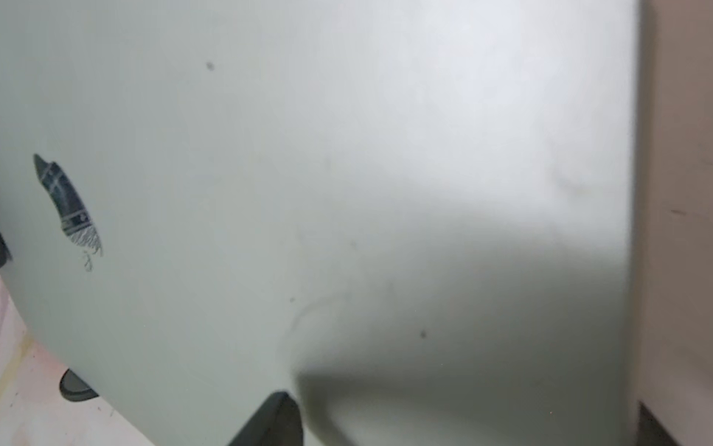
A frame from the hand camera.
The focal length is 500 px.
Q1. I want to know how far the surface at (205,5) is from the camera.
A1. 7.3 centimetres.

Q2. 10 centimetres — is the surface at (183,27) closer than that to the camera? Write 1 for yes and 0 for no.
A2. 1

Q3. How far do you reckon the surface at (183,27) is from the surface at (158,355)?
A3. 10.8 centimetres.

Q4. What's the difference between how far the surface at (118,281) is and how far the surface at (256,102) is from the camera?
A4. 8.4 centimetres.

